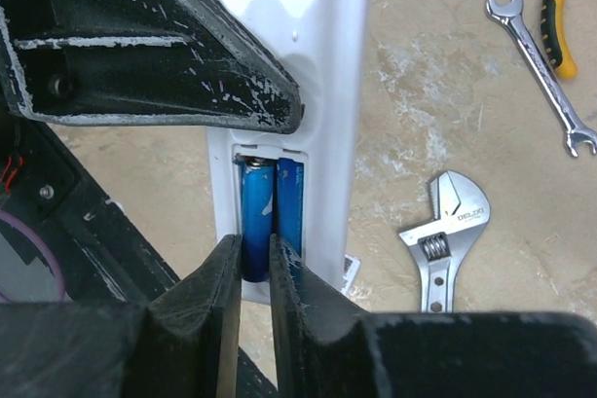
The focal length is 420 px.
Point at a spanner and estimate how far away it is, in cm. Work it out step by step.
Position in the image: (506, 14)
Opposite edges: (504, 5), (580, 143)
Span in the image = √((580 − 504)² + (143 − 5)²) = 158 px
Physical span ≈ 11.3 cm
Distance = focal length × physical span / span in the image = 420 × 11.3 / 158 = 30.0 cm
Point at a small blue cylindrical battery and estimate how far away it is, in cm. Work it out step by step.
Position in the image: (257, 168)
Opposite edges: (241, 219), (272, 220)
Span in the image = √((272 − 241)² + (220 − 219)²) = 31 px
Physical span ≈ 1.0 cm
Distance = focal length × physical span / span in the image = 420 × 1.0 / 31 = 13.5 cm
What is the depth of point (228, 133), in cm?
13.0
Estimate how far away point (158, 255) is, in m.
0.402
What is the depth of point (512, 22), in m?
0.306
